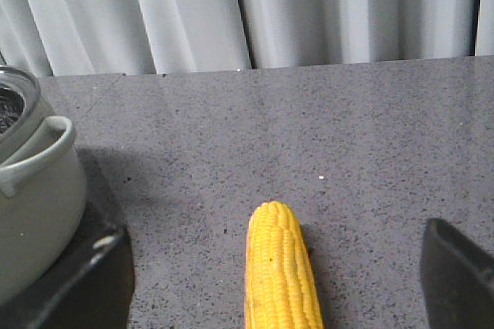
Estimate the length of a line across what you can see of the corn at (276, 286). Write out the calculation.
True size ≈ 4.7 cm
Edges: (245, 287), (316, 286)
Apparent size = √((316 − 245)² + (287 − 286)²) = 71 px
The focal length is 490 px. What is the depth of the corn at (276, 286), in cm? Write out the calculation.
Depth = focal length × true size / apparent size = 490 × 4.7 / 71 = 32.4 cm
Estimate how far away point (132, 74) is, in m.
0.775
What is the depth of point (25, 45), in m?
0.785
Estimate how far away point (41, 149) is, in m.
0.386
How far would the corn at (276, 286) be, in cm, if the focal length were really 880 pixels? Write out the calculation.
Depth = focal length × true size / apparent size = 880 × 4.7 / 71 = 58.3 cm
